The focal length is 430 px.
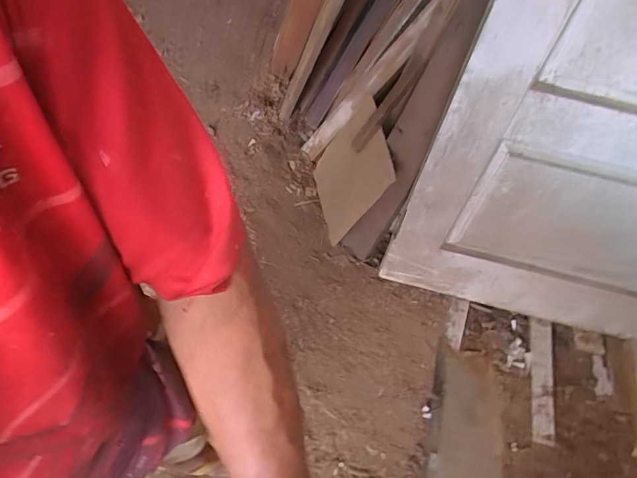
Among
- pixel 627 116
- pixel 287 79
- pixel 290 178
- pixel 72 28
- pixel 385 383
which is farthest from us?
pixel 287 79

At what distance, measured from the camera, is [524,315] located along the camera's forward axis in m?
1.323

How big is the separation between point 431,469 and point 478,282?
971 mm

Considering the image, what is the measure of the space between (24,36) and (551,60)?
90.3 cm

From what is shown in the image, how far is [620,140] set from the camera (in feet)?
2.899

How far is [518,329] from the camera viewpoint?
1313 millimetres

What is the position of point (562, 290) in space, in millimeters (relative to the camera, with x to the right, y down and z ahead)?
(695, 145, 1225)

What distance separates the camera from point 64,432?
259 mm

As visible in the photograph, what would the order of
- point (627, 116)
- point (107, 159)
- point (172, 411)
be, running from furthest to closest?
1. point (627, 116)
2. point (172, 411)
3. point (107, 159)

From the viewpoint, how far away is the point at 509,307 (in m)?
1.322

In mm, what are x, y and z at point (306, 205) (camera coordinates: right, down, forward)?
(-39, -114, 1481)

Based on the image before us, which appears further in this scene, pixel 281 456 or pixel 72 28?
pixel 281 456

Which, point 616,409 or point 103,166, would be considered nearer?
point 103,166

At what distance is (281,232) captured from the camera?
1.459 metres

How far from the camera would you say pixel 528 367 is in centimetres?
125.9

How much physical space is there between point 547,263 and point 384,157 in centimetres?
53.4

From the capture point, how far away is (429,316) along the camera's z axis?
4.282 ft

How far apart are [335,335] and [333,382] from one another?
138 mm

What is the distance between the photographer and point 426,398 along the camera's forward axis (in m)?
1.202

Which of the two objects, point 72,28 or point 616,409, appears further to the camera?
point 616,409

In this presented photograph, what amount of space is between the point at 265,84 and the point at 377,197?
31.48 inches

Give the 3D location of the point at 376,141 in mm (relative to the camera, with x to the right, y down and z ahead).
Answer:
(167, -283, 1246)

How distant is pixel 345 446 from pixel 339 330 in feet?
1.027
